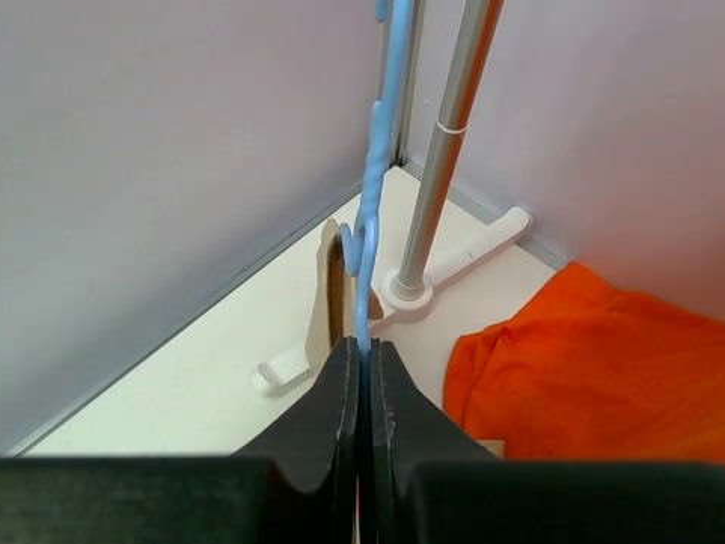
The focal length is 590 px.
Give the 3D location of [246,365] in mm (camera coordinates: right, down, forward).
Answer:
(-114, 92, 582)

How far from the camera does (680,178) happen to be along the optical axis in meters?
0.528

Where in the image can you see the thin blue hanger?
(374, 204)

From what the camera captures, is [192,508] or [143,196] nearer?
[192,508]

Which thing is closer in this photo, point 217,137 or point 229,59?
point 229,59

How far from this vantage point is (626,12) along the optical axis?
47.4 centimetres

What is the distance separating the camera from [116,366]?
0.584m

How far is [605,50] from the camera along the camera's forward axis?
50.5cm

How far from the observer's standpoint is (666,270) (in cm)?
59.9

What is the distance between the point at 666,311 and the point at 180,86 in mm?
533

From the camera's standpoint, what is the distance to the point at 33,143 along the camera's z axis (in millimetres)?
401

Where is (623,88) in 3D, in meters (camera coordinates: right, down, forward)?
(0.231, -0.163, 0.514)

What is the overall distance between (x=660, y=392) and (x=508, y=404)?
5.66 inches

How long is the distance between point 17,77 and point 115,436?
0.318m

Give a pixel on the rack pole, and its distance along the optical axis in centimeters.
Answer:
(454, 140), 42.7 centimeters

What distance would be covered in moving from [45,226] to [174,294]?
0.598ft

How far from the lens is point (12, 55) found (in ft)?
1.170

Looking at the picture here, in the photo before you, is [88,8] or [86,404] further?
[86,404]

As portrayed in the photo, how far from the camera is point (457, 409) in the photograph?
55.8cm
